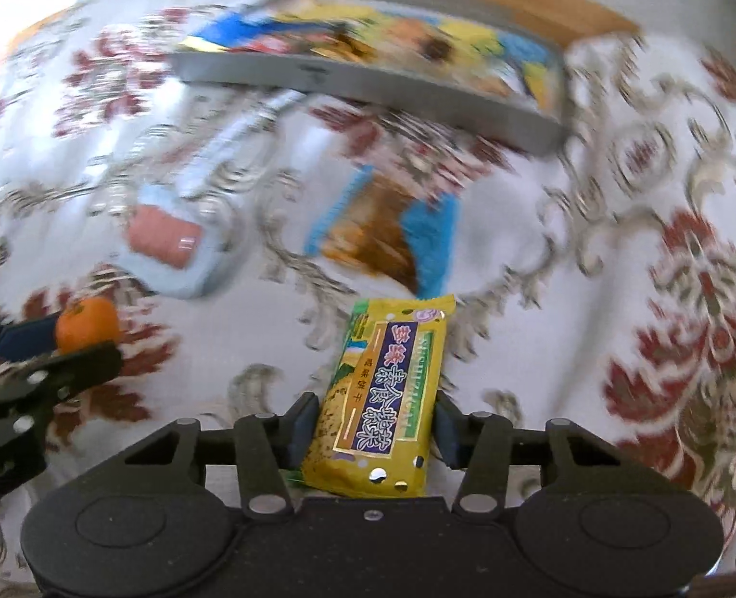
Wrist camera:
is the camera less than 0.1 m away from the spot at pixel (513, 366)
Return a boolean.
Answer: false
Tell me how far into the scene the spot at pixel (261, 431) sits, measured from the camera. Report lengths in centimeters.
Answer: approximately 8.3 cm
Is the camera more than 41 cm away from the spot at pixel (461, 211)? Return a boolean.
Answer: false
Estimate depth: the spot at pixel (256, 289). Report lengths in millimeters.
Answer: approximately 215 mm
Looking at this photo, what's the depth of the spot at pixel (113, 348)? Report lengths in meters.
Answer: approximately 0.134 m
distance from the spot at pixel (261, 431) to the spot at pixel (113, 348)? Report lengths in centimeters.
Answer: approximately 10.4 cm
